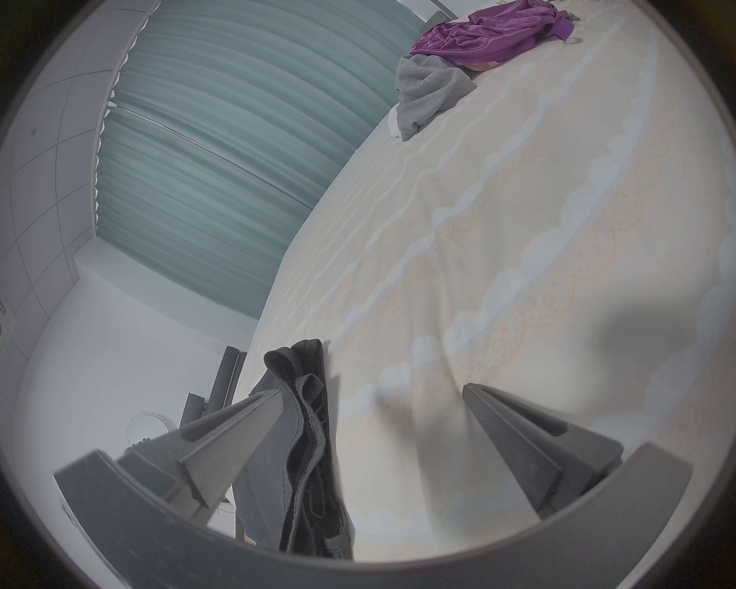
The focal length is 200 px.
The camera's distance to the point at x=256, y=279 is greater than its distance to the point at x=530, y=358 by 188 cm.
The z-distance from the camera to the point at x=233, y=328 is 207 cm.
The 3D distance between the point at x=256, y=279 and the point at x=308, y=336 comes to 202 cm.
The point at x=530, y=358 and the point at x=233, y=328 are 262 cm apart.
